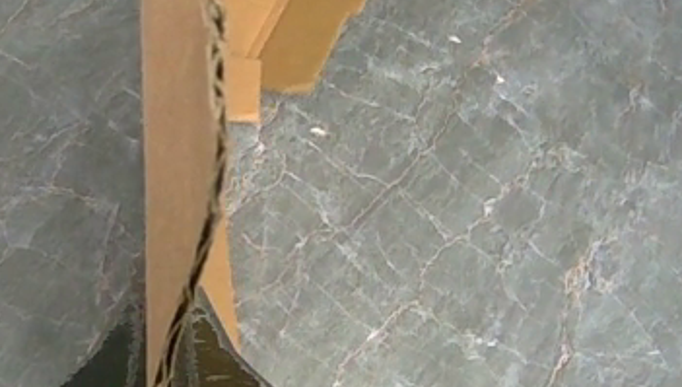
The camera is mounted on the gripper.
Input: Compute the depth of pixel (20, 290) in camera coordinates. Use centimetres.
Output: About 26.6 centimetres
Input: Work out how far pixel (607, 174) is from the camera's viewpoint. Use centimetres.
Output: About 35.0 centimetres
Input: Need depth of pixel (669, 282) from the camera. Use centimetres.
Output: About 34.0 centimetres
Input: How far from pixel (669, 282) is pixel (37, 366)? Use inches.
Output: About 9.2 inches
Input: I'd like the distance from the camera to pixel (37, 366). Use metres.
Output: About 0.259 metres
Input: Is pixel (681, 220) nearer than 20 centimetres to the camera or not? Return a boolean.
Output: False
